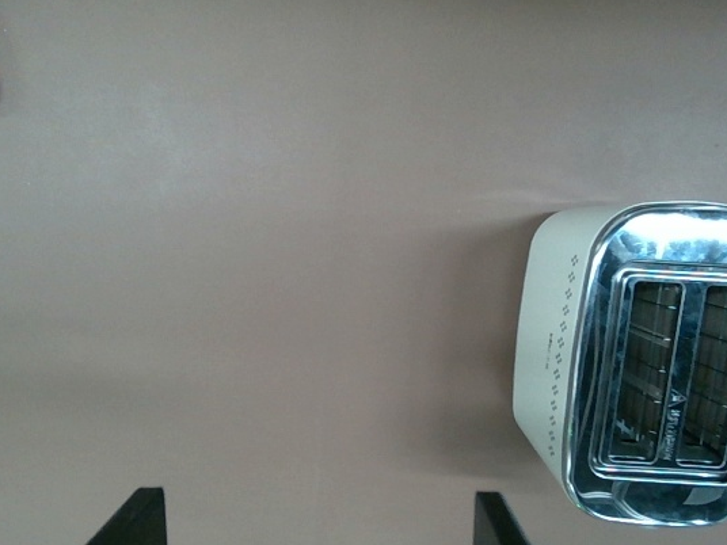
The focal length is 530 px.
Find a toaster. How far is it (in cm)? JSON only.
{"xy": [651, 343], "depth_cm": 40.6}
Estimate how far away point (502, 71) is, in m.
0.524
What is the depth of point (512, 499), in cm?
59.7
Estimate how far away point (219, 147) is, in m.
0.544
